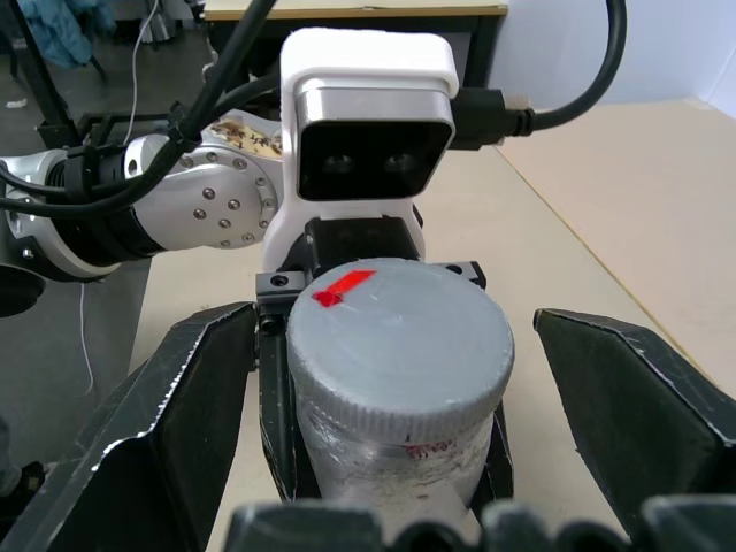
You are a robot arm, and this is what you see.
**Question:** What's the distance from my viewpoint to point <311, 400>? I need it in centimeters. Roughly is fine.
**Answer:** About 9 cm.

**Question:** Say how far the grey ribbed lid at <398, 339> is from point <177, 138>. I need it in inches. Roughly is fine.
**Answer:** About 4 in.

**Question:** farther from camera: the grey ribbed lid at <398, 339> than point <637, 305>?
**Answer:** No.

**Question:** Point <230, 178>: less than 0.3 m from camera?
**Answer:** Yes.

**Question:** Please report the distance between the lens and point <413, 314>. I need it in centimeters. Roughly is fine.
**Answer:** About 9 cm.

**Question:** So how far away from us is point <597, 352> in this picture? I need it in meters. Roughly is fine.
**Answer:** About 0.08 m.

